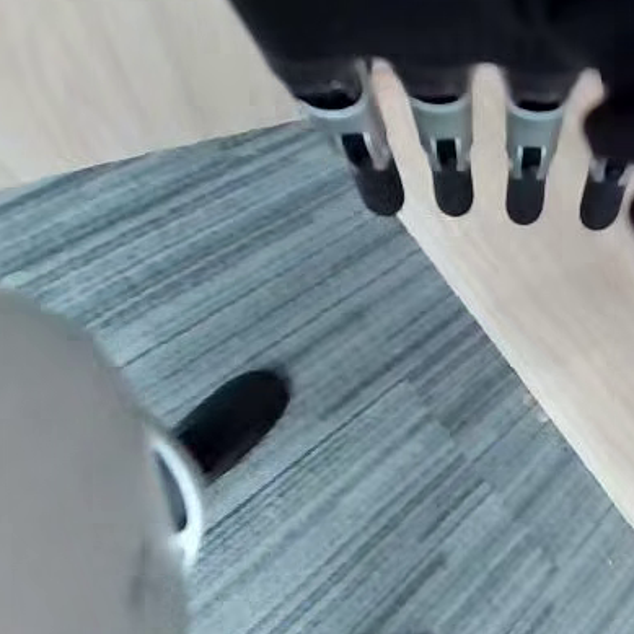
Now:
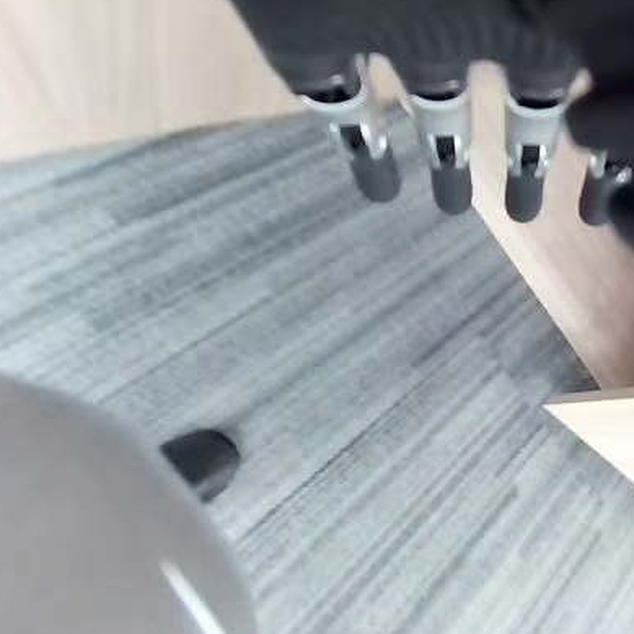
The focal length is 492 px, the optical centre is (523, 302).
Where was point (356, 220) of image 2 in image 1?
[259, 257]
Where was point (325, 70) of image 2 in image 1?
on the gripper
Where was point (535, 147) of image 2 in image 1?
on the gripper
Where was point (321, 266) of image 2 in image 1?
[213, 311]
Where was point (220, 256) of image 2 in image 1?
[95, 307]
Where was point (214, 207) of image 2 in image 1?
[91, 254]
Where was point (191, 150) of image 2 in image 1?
[69, 193]
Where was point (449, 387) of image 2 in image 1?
[363, 441]
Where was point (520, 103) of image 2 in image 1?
on the gripper
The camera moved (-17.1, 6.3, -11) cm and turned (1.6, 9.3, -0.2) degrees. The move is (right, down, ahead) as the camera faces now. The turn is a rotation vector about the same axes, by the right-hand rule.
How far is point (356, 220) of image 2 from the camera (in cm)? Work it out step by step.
In image 1: (259, 257)
Lens distortion: small
Without the rotation = (259, 257) rotated by (-1.6, -9.3, 0.2) degrees = (146, 265)
Parallax in x = 146 - 356 = -210 px
Pixels from centre = 146 - 523 = -377 px
Depth = (focal length * move right - pixels from centre * move ahead) / parallax = (492 * (-17.1) - (-377) * (-11)) / (-210) = (-8413.2 - 4147) / (-210) = -12560.2 / (-210) = 59.8 cm
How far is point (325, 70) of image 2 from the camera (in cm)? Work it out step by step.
In image 1: it moves with the camera, so can't triangulate
Depth by eye ≈ 9.2 cm
